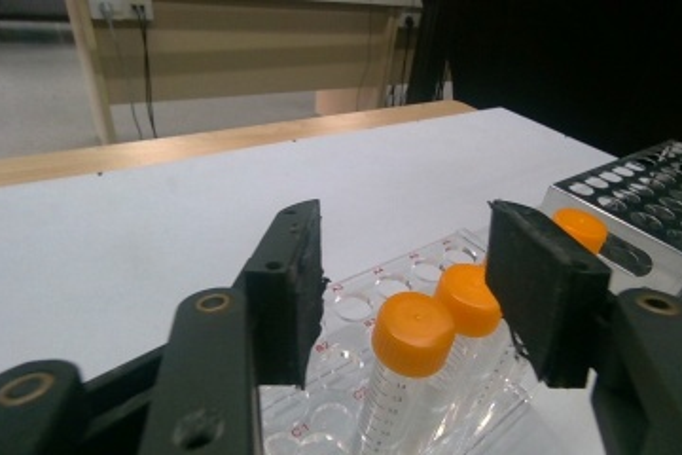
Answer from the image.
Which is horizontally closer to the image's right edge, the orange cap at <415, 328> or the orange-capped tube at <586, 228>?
the orange-capped tube

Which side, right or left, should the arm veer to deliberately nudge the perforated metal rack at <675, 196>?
right

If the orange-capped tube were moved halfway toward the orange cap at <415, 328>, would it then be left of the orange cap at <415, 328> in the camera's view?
no

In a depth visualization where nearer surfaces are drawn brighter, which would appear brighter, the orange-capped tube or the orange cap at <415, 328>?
the orange cap

